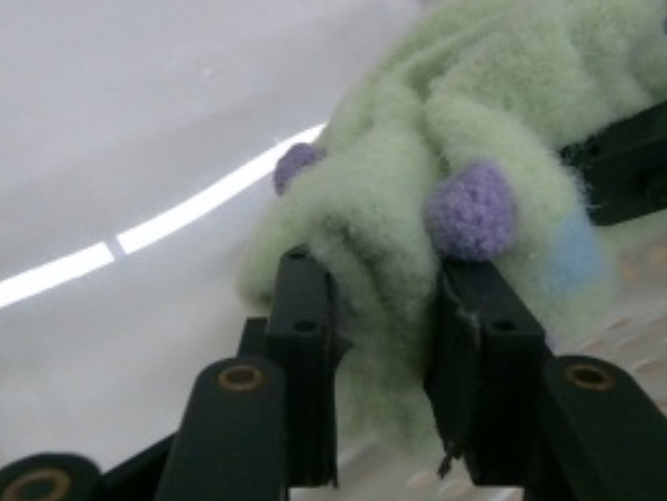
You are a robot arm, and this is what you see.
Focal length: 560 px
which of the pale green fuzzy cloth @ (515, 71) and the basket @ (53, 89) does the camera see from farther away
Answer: The basket.
